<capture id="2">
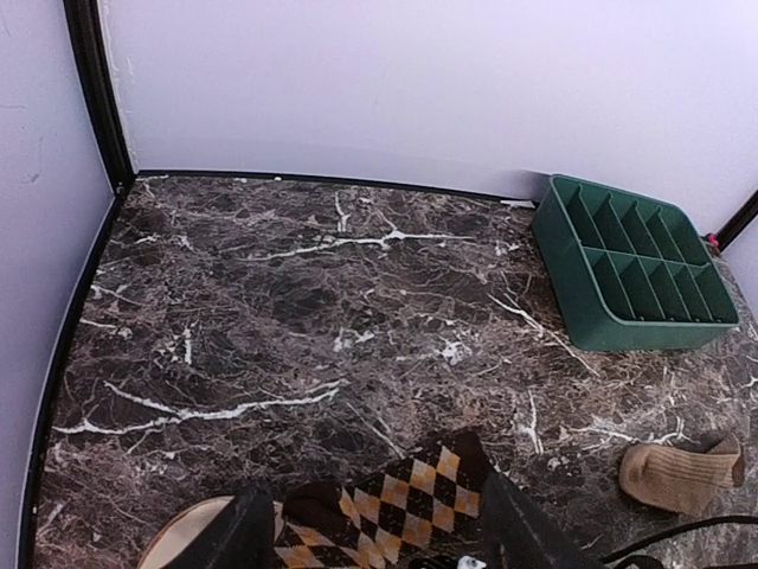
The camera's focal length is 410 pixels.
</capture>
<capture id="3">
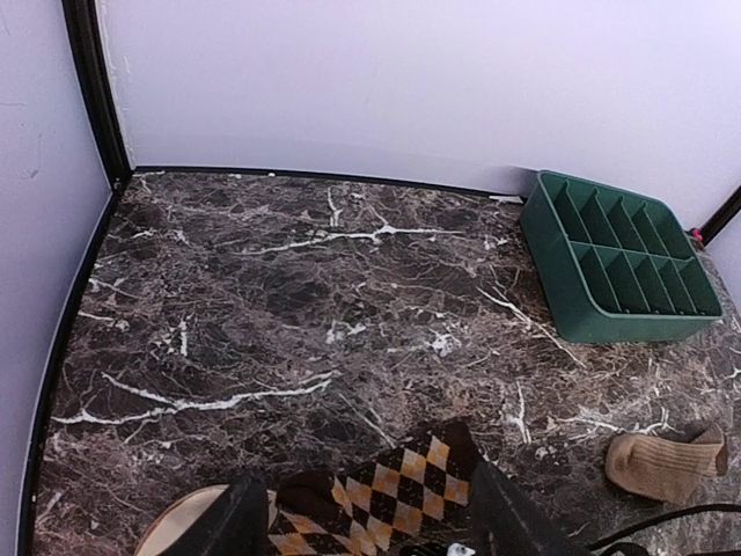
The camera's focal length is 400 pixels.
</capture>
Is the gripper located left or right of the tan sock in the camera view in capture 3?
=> left
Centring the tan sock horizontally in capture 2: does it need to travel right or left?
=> left
